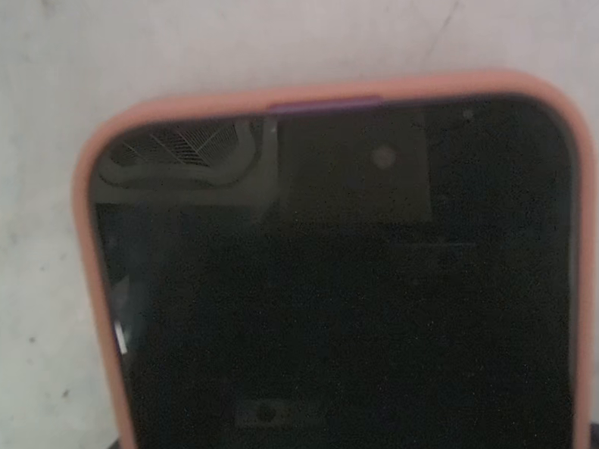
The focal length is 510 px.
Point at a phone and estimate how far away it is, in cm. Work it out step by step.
Location: (304, 387)
Edges: (100, 345), (590, 340)
Size in the image = sqrt((590 - 100)^2 + (345 - 340)^2) = 490 px
Physical size ≈ 7.0 cm
Depth = focal length * physical size / size in the image = 510 * 7.0 / 490 = 7.3 cm
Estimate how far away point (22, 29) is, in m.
0.072
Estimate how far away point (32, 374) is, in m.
0.087
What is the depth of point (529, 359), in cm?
7.3
